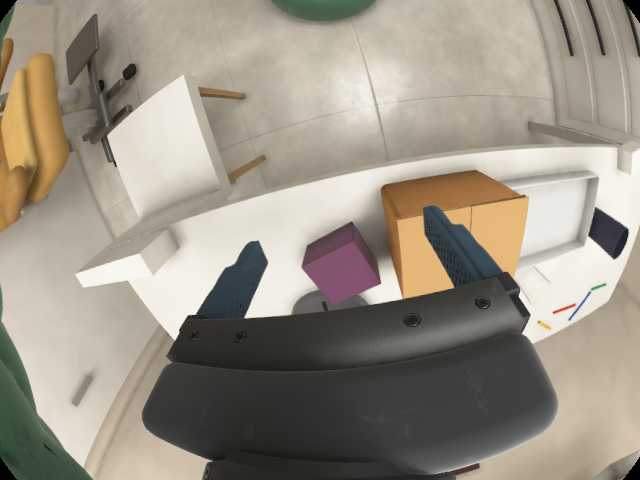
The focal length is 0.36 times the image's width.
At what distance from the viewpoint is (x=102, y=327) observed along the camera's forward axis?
1119mm

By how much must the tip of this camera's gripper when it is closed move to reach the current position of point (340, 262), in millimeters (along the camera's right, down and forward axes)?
(16, 34, 179)

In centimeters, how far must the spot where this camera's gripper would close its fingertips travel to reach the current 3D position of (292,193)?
22.1

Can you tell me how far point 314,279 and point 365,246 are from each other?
9.5 centimetres

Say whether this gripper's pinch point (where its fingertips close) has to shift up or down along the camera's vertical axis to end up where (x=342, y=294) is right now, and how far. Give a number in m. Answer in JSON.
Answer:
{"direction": "down", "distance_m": 0.089}

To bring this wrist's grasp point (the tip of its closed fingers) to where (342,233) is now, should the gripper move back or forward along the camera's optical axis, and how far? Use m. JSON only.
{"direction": "forward", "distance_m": 0.198}

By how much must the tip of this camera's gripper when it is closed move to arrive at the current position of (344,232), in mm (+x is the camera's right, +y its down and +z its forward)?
(23, -9, 197)

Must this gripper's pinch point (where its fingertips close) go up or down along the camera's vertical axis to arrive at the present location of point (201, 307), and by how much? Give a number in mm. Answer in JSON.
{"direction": "down", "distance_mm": 36}

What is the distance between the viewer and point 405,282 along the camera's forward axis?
26.3 centimetres

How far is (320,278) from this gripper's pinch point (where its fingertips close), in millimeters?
207

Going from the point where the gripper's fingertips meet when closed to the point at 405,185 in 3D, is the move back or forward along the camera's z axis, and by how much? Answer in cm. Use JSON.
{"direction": "forward", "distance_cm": 15.2}

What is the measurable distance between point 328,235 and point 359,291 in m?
0.10

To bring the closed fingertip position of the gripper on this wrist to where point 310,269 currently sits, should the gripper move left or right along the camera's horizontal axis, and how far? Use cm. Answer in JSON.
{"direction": "left", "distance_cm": 2.8}

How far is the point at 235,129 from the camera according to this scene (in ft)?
3.23

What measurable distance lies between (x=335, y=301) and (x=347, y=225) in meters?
0.12

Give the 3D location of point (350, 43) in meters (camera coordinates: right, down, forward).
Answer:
(0.131, -0.846, 0.747)

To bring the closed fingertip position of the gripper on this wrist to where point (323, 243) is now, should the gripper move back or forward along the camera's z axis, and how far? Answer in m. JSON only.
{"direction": "forward", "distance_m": 0.210}

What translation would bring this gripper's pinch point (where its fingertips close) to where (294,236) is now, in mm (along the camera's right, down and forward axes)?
(-57, -4, 240)

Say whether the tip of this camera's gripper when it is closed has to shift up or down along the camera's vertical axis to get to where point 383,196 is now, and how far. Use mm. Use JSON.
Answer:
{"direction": "up", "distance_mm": 58}

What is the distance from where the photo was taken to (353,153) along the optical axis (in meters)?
1.01
